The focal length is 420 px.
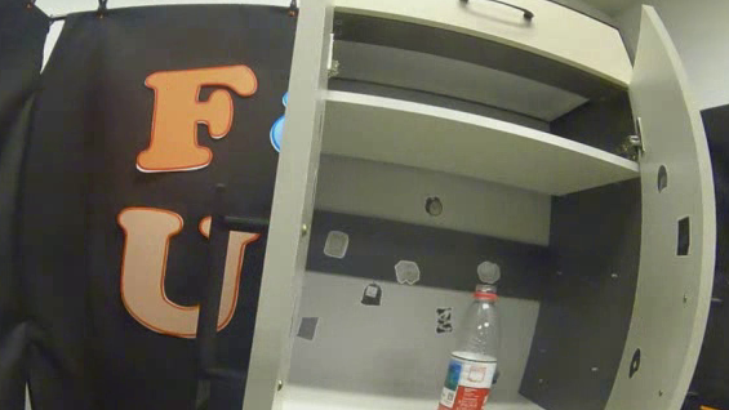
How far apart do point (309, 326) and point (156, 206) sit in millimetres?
464

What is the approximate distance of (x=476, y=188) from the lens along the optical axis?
2.463 ft

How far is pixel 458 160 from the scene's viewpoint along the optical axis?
661 mm

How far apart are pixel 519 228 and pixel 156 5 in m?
1.115

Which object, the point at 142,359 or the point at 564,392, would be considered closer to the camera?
the point at 564,392

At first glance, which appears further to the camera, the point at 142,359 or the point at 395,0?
the point at 142,359

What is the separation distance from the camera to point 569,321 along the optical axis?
2.015 ft

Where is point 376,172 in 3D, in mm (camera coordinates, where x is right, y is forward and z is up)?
(22, 738, 67)

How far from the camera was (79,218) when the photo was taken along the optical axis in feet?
2.542

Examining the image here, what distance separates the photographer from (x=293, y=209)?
0.190m

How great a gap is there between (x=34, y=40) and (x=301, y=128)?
107.0 centimetres

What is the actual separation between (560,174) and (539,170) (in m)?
0.036

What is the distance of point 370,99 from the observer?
48.8 cm

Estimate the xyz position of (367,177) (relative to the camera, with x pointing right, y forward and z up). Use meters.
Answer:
(0.006, 0.735, 0.056)

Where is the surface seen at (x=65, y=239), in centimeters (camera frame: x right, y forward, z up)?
(-65.5, 73.7, -6.5)

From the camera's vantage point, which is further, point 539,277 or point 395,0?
point 539,277

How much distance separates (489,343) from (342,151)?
422mm

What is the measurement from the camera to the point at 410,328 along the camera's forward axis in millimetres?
691

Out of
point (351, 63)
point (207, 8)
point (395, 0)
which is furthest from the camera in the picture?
point (207, 8)

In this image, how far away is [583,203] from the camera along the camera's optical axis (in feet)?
2.142

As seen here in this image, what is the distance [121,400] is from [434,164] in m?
0.893

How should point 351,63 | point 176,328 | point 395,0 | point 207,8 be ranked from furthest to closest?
point 207,8, point 176,328, point 351,63, point 395,0

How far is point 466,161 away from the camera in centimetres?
66.5
